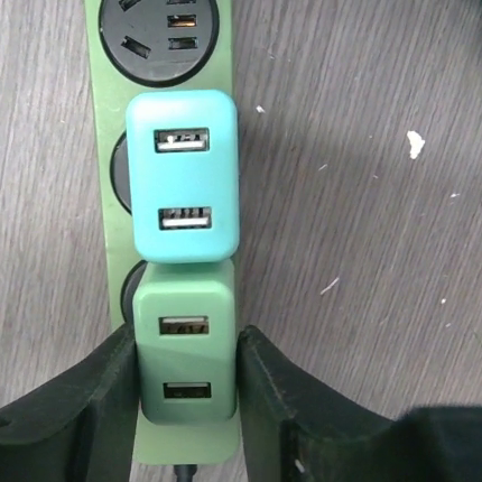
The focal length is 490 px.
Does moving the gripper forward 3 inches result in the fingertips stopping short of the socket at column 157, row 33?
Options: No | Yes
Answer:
No
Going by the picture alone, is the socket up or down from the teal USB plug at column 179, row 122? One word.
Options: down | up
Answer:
up
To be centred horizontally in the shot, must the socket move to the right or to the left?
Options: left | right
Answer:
right
